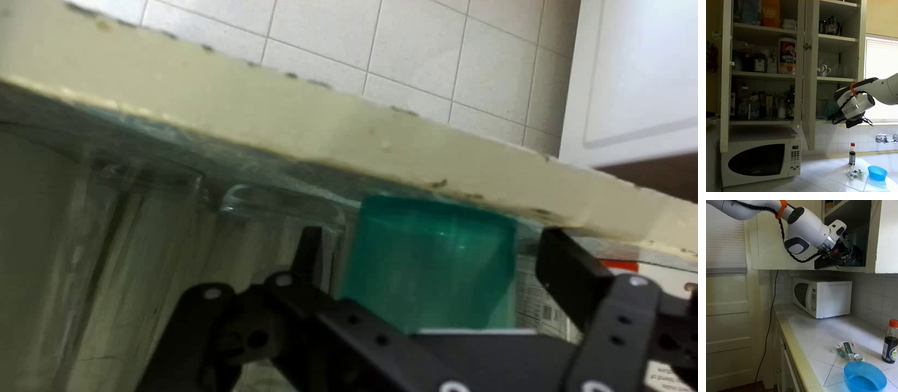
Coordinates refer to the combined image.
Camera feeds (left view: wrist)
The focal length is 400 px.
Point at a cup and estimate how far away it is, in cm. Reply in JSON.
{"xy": [434, 271], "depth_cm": 13.6}
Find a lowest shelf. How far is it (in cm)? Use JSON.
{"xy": [306, 122], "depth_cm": 10.6}
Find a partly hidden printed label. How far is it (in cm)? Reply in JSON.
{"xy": [665, 274], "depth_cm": 21.5}
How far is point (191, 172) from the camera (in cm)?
18.7
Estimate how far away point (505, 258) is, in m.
0.14
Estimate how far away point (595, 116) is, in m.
0.42
